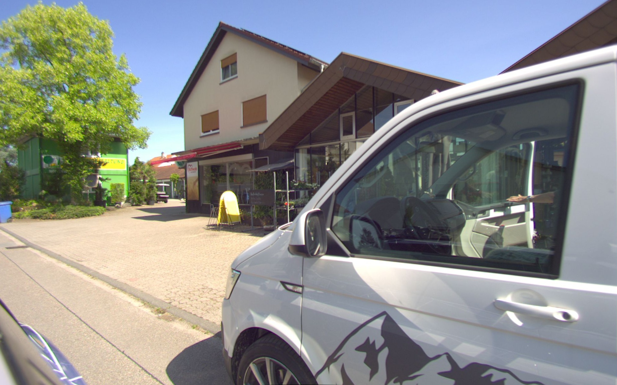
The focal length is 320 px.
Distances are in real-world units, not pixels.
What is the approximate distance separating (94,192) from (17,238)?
13502mm

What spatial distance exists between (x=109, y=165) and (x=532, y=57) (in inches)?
1215

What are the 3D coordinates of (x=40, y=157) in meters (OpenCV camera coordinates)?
(-19.11, -2.43, 23.33)

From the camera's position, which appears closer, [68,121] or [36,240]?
[36,240]

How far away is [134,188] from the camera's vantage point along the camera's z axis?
2685 cm

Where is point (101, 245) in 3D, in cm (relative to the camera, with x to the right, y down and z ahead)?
(-625, 164, 991)

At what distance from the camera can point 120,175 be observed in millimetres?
27354

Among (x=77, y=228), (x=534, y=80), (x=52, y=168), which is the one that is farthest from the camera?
(x=52, y=168)

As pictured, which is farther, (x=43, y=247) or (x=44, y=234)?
(x=44, y=234)

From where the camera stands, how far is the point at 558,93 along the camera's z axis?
1009 mm

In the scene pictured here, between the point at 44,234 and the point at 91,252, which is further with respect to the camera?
the point at 44,234

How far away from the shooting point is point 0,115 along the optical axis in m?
18.8

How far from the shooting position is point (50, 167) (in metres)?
23.8

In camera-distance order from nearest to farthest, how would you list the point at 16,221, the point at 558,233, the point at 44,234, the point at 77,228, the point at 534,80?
the point at 534,80 < the point at 558,233 < the point at 44,234 < the point at 77,228 < the point at 16,221

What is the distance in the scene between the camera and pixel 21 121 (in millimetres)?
15731

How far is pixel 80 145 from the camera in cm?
1963

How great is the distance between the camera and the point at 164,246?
9.48m

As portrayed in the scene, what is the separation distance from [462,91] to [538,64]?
0.27 meters

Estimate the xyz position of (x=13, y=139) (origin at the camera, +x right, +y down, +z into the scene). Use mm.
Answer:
(-15551, -2704, 17185)

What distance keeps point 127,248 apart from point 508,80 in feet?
34.1

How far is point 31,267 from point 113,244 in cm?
314

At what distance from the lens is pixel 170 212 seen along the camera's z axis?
2462cm

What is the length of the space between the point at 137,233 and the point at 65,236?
9.06ft
